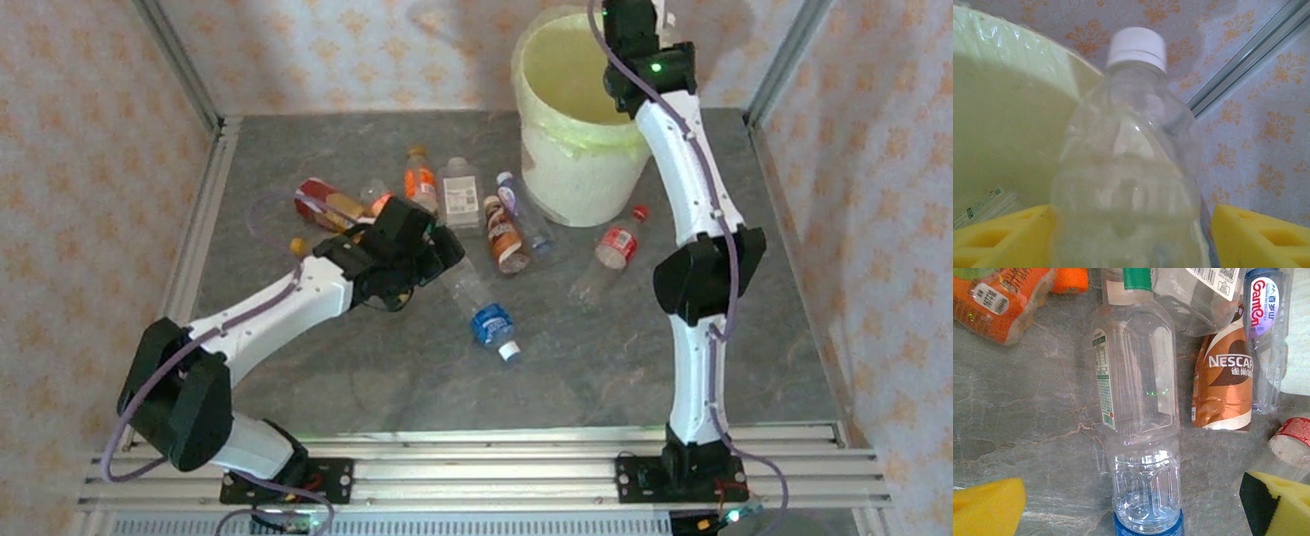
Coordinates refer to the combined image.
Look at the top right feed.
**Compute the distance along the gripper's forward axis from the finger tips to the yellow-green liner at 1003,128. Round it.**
Roughly 12 cm ahead of the tips.

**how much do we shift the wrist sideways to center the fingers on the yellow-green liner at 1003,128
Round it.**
Roughly 12 cm to the left for the yellow-green liner at 1003,128.

